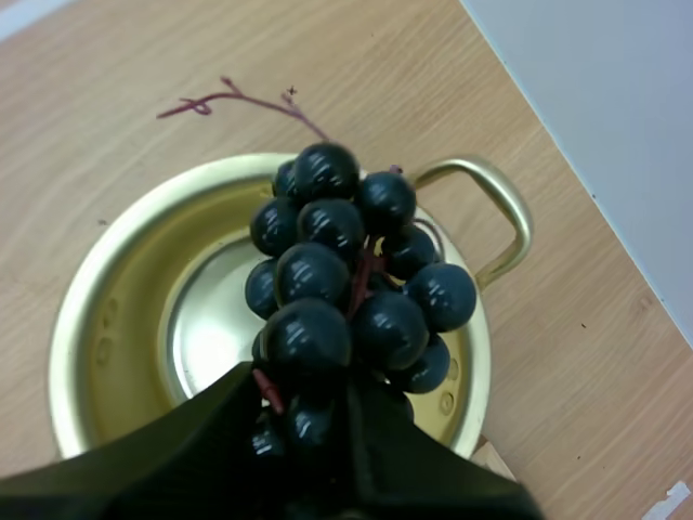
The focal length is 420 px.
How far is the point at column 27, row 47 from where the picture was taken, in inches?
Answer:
Its depth is about 8.4 in.
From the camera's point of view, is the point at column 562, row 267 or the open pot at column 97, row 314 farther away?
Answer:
The point at column 562, row 267, I'd say.
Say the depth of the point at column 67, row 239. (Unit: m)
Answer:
Estimated at 0.213 m.
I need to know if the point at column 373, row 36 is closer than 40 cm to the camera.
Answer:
yep
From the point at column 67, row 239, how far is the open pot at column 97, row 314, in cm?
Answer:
My estimate is 8.5 cm.
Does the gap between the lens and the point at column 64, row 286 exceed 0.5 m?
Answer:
nope
